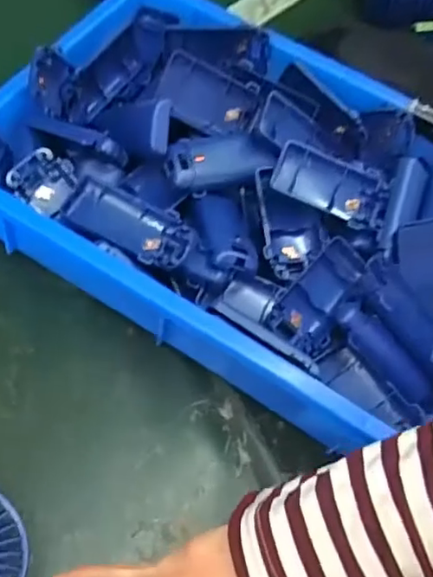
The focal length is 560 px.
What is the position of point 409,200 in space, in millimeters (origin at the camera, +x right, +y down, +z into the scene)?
(148, -65, 482)

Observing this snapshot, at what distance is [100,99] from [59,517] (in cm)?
36.2

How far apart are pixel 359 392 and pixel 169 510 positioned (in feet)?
0.547

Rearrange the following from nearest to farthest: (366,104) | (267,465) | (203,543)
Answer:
(203,543) < (267,465) < (366,104)

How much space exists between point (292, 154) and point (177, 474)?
0.265 meters

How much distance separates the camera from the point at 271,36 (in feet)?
1.740

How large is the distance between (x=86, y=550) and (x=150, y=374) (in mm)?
141

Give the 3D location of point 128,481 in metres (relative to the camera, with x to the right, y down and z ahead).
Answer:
(-0.063, 0.139, 0.388)

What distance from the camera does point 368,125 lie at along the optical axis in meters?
0.528

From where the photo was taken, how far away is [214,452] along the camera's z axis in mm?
410

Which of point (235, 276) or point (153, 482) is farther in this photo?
point (235, 276)

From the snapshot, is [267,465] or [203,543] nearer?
[203,543]

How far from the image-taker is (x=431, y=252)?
0.469 metres

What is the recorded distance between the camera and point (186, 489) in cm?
39.1

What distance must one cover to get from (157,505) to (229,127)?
322mm

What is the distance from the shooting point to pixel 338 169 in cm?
48.0

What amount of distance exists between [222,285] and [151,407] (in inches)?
4.26

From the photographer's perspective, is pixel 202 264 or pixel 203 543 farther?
pixel 202 264

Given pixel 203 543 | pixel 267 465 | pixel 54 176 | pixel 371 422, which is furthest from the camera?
pixel 54 176

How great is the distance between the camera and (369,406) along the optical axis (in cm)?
42.9

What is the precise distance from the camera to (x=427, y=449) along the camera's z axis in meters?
0.254

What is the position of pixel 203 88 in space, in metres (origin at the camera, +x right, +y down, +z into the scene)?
(-0.013, -0.163, 0.501)

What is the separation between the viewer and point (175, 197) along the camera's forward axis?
1.560 feet
